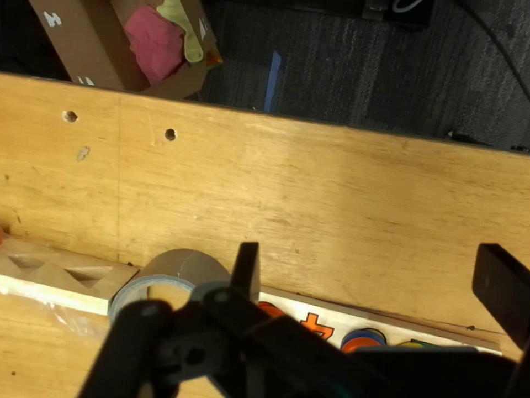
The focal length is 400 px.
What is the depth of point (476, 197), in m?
0.300
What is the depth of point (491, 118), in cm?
114.0
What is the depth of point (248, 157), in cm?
31.1
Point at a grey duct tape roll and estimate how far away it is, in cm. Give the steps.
Location: (183, 268)
Edge pixels: (115, 295), (216, 260)
Span in the image = sqrt((216 - 115)^2 + (295 - 260)^2) = 107 px
True span ≈ 7.9 cm
Depth = focal length * true span / span in the image = 400 * 7.9 / 107 = 29.5 cm
